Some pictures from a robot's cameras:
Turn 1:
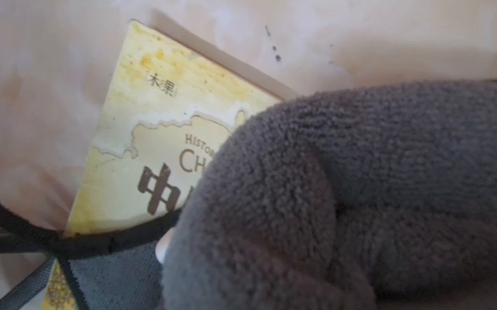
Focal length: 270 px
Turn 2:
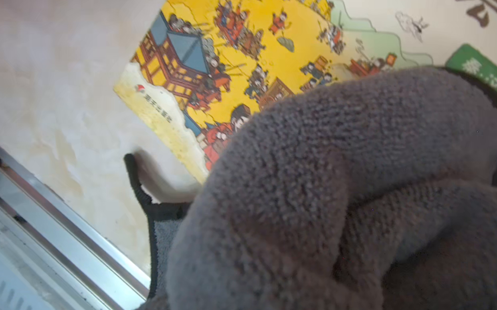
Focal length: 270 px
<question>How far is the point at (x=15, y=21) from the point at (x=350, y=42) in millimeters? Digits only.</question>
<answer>234</answer>
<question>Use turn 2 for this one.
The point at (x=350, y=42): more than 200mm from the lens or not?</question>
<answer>No</answer>
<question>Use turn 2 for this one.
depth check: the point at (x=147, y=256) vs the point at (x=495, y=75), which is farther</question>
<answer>point at (x=147, y=256)</answer>
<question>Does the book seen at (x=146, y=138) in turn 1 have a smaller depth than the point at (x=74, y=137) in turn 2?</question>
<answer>Yes</answer>
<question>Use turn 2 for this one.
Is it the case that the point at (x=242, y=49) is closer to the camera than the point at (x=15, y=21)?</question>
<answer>Yes</answer>
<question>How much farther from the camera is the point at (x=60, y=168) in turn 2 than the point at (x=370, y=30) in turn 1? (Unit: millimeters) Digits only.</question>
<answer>127</answer>
